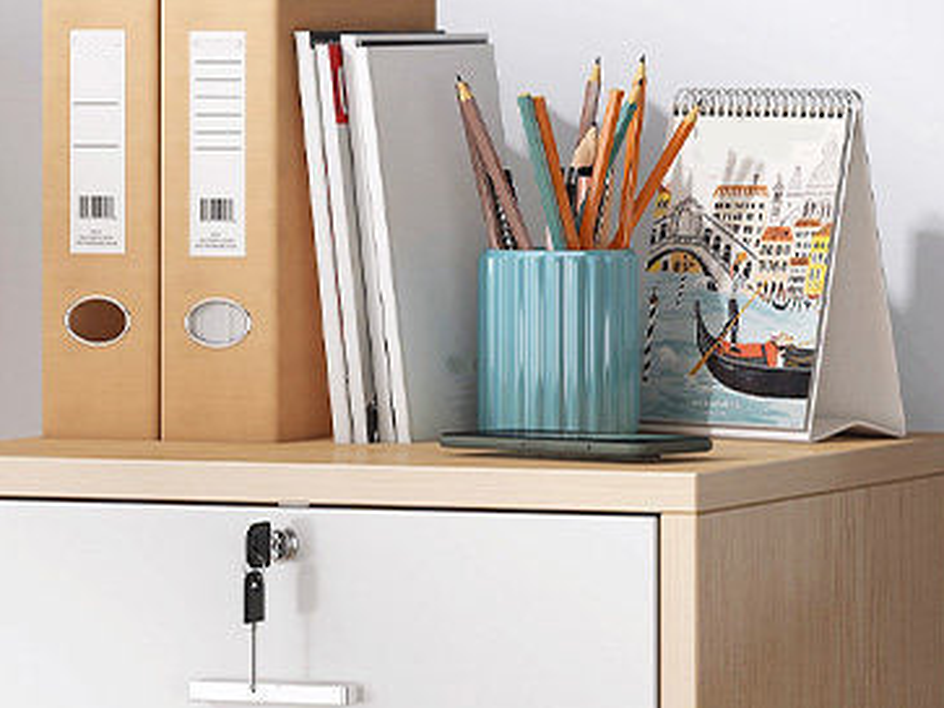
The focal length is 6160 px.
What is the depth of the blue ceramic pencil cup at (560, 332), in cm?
359.5
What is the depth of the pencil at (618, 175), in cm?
376.6
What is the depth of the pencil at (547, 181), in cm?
371.8
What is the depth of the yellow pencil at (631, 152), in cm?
375.0
